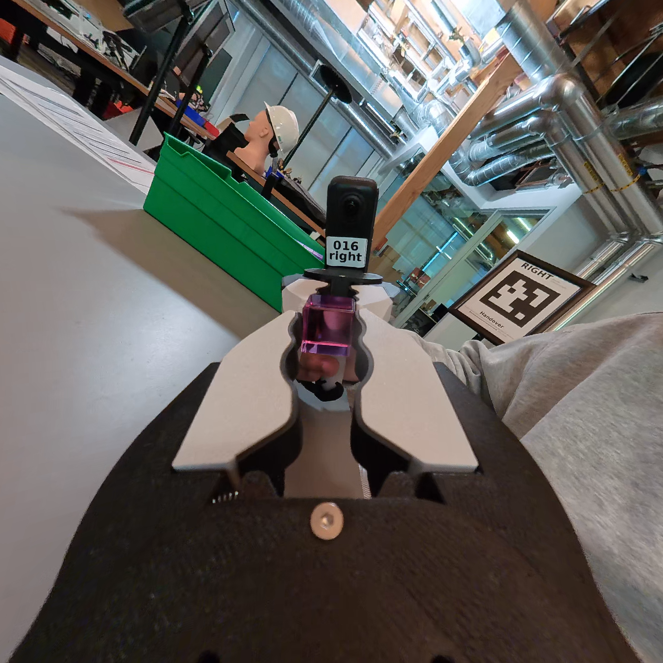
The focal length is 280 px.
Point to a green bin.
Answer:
(229, 229)

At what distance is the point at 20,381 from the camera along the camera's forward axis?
135 mm

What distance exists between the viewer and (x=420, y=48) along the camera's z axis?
3.70 metres

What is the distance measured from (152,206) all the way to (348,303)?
1.256 feet

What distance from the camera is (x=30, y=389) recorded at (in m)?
0.13

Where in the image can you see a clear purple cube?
[327, 330]

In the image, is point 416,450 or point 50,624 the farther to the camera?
point 416,450

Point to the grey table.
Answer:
(89, 323)

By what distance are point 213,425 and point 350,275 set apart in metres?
0.20

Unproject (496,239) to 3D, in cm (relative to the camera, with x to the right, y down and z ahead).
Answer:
(257.6, -144.3, 434.6)

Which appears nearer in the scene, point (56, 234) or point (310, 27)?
point (56, 234)

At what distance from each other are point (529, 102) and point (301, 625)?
307.6 centimetres

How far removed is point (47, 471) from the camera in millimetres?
116

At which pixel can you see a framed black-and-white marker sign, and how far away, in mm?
[516,305], 852 mm

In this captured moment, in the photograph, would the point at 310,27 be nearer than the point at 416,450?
No

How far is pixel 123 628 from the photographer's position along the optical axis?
3.9 centimetres

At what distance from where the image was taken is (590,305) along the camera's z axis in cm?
255.6

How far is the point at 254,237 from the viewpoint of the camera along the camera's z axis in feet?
1.25

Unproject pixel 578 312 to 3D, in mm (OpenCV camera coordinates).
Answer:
(2264, -172, 2549)

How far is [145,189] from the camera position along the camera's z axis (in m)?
0.45

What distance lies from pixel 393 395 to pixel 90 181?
18.11 inches
